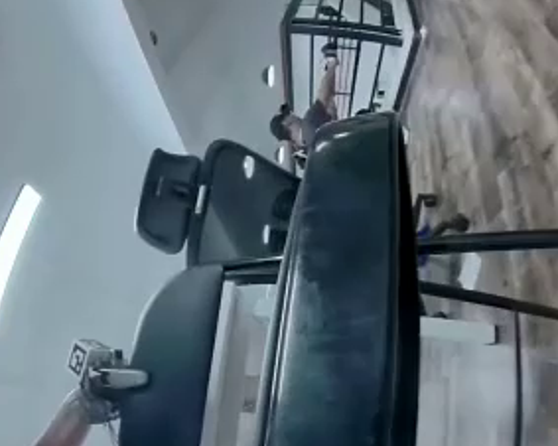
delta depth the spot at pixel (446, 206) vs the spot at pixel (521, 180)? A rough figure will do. 54 cm
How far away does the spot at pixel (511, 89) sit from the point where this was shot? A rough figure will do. 80 cm
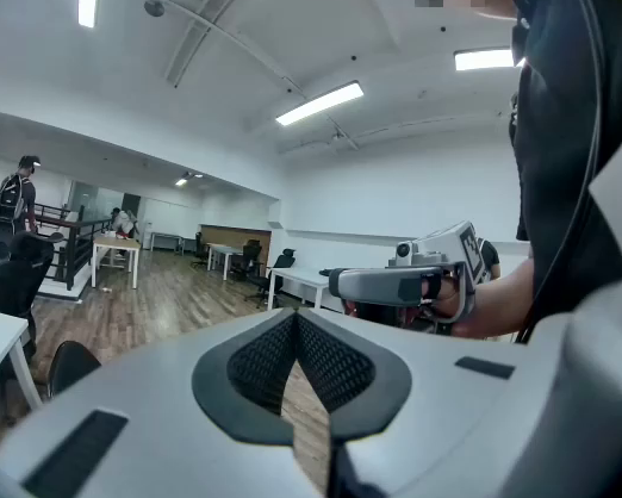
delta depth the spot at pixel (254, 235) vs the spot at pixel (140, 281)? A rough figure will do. 219 cm
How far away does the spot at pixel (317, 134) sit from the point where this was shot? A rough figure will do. 295 cm
